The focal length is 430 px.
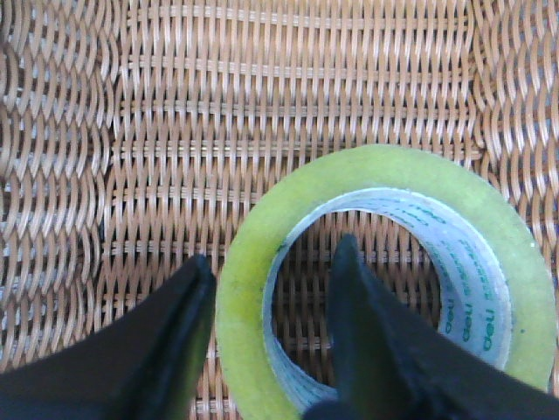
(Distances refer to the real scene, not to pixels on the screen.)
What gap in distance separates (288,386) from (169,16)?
17.1 centimetres

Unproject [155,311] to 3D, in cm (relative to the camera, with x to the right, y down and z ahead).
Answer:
(-2.5, 2.4, 8.6)

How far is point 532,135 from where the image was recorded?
0.182 meters

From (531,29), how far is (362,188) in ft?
0.370

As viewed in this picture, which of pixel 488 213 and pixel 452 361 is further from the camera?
pixel 488 213

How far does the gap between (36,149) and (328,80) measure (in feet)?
0.426

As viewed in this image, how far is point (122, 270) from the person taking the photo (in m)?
0.190

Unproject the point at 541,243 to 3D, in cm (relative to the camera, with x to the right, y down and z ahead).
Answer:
(10.7, 2.2, 17.6)

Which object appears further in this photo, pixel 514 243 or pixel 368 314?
pixel 514 243

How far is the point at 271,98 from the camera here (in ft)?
0.679

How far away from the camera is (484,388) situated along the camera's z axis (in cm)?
6.7

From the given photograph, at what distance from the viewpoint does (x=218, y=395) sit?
7.23 inches

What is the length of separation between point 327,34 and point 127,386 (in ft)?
0.625

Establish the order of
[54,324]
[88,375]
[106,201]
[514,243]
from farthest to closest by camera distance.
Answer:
1. [106,201]
2. [54,324]
3. [514,243]
4. [88,375]

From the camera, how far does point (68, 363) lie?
6.7cm

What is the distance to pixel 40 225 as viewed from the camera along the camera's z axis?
0.539 feet

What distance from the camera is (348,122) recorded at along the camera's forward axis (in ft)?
0.682

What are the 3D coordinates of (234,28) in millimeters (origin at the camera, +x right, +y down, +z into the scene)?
(-22, -78, 208)

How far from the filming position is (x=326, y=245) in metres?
0.198

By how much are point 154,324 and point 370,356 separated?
1.84 inches

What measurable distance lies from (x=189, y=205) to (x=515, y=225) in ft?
0.430

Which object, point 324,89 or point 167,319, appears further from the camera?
point 324,89

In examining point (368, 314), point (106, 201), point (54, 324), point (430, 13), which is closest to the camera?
point (368, 314)
